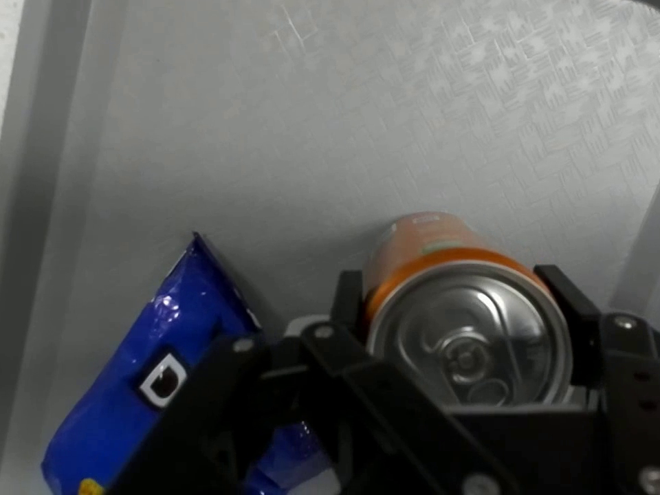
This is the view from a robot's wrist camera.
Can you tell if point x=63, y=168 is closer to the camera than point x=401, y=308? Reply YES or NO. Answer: NO.
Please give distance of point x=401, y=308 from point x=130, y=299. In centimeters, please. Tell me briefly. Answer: Roughly 16.6 cm.
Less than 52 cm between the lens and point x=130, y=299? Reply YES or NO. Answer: YES.
